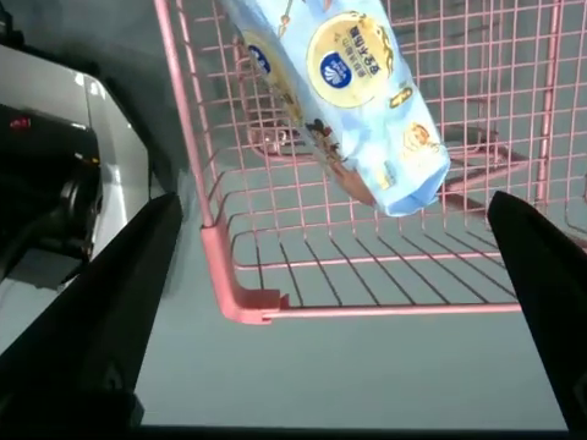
The difference in camera distance, the spot at pixel 301,400 minus the light-blue tissue pack near 339,99, is 1.03 m.
The spot at pixel 322,355 sits 1.21 m from the camera.
The distance between the lens and the spot at pixel 132,186 is 0.81 m.
